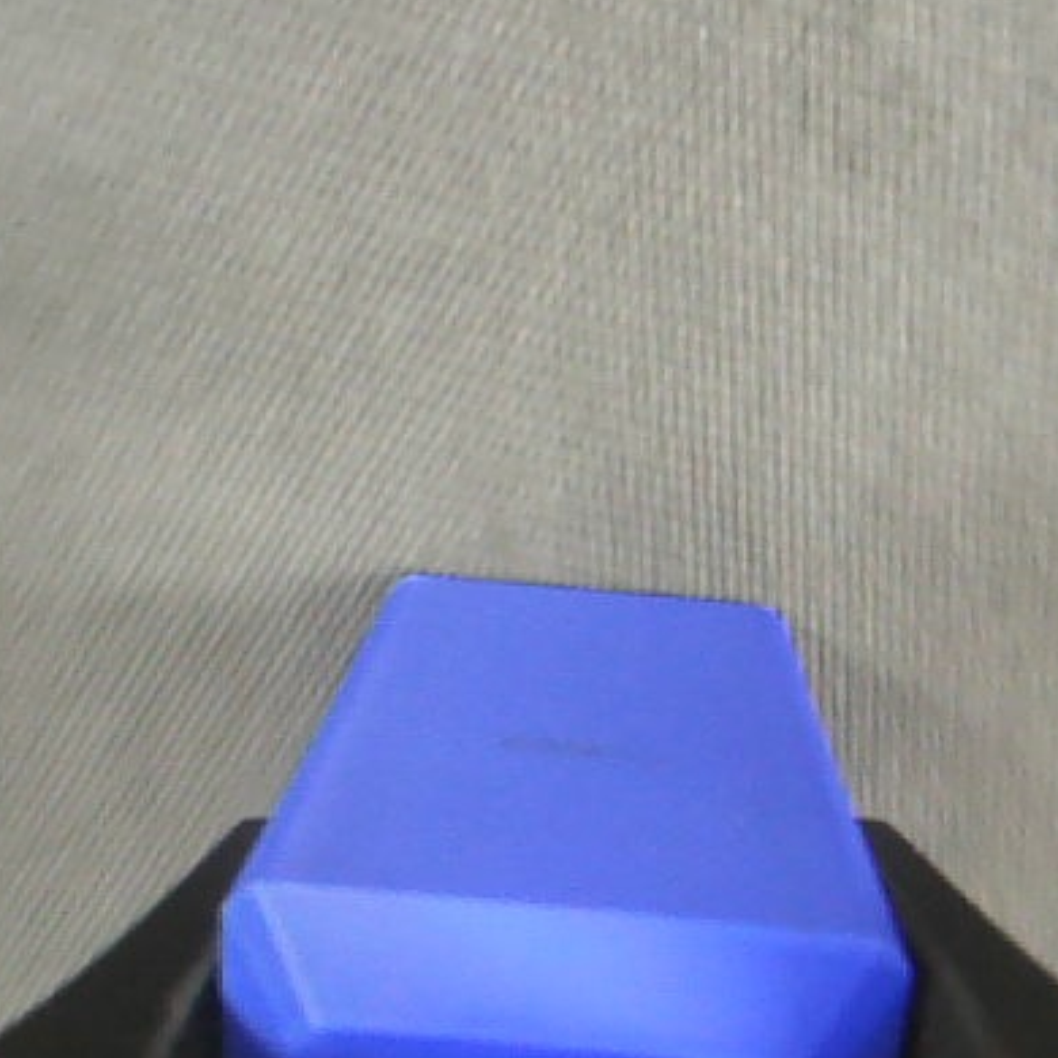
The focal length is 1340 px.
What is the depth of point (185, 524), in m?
0.17
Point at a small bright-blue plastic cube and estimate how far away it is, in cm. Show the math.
Pixel: (565, 980)
Endpoints: (223, 929), (896, 929)
Size in pixels = 896 − 223 = 673 px
Physical size ≈ 4.4 cm
Depth = focal length × physical size / size in pixels = 1340 × 4.4 / 673 = 8.8 cm
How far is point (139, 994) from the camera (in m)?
0.09
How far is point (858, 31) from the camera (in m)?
0.15
